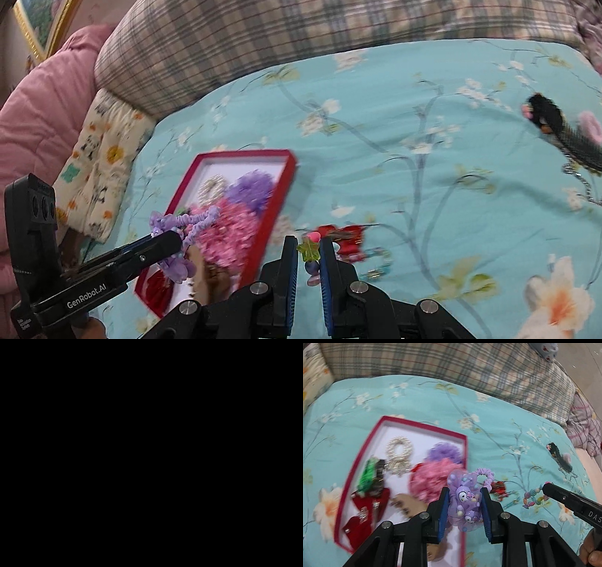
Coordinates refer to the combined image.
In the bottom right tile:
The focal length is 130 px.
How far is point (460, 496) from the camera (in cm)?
10.5
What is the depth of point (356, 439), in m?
0.214
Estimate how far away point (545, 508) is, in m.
0.266
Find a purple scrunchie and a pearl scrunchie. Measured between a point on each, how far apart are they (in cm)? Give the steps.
Purple scrunchie: at (445, 451), depth ≈ 24.9 cm
Pearl scrunchie: at (399, 451), depth ≈ 24.3 cm
Difference in the image plane ≈ 9.7 cm
Depth difference = 24.9 − 24.3 = 0.6 cm
Straight-line distance = √(difference in the image plane² + depth difference²) = √(9.7² + 0.6²) = 9.7 cm
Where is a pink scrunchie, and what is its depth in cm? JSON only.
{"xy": [431, 481], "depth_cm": 17.7}
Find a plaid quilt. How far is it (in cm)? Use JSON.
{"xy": [439, 358], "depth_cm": 31.5}
